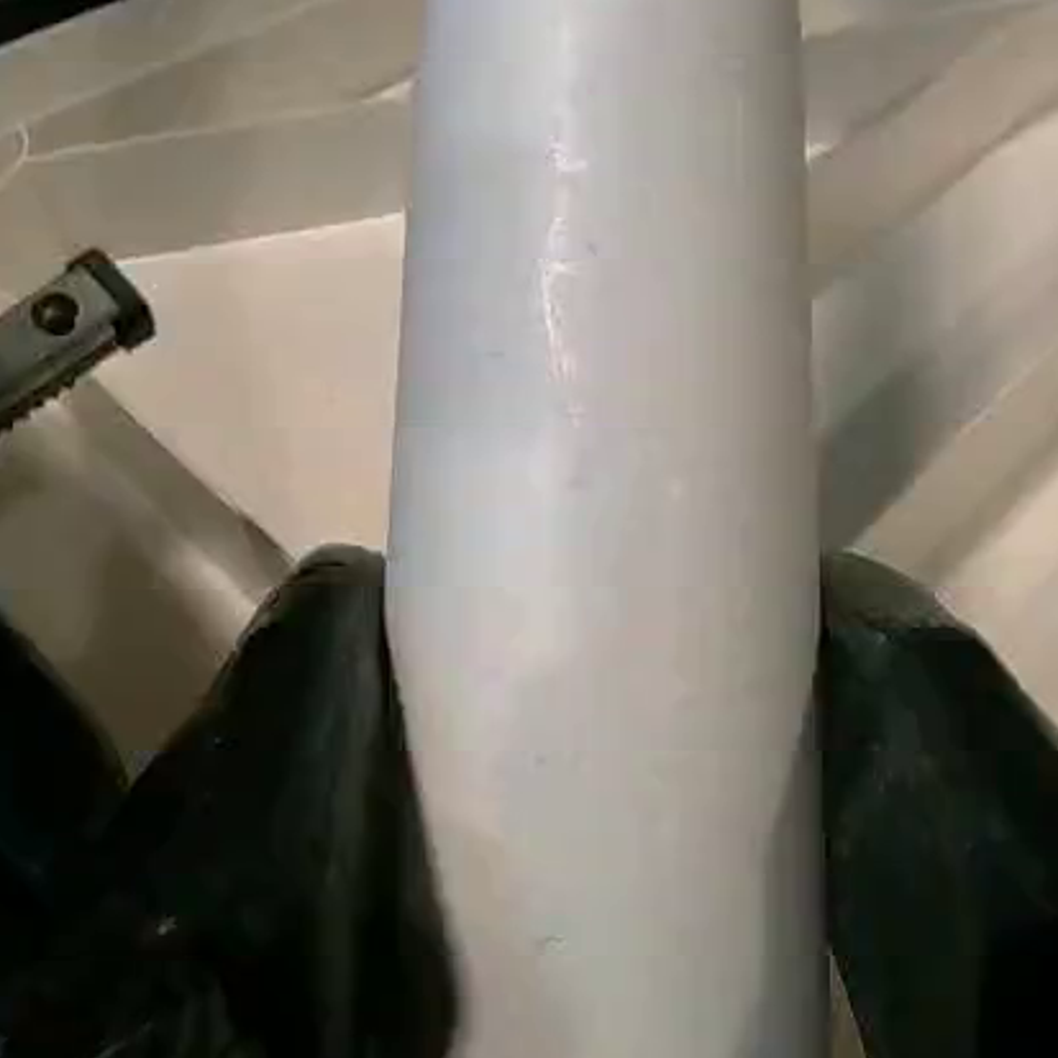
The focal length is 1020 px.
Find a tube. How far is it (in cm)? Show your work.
Pixel: (608, 403)
Edge pixels: (393, 508), (816, 501)
Size in the image = √((816 − 393)² + (508 − 501)²) = 423 px
True size ≈ 4.0 cm
Distance from the camera = focal length × true size ÷ size in the image = 1020 × 4.0 ÷ 423 = 9.6 cm
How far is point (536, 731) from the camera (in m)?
0.086
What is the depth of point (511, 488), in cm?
9.0
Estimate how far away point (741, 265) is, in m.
0.095
